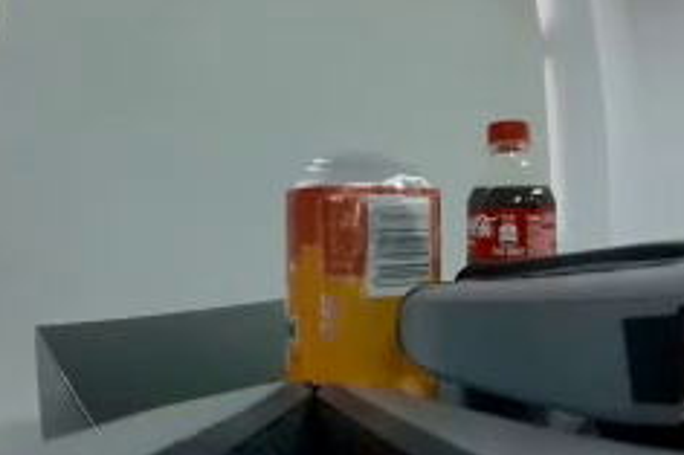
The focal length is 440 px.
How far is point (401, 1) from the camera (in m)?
1.012
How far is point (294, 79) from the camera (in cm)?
79.2
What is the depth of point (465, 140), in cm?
116.2
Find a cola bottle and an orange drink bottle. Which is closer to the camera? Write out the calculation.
Cola bottle: at (511, 215), depth ≈ 26.3 cm
Orange drink bottle: at (363, 279), depth ≈ 15.5 cm
Compare the depths: 15.5 < 26.3
Answer: orange drink bottle
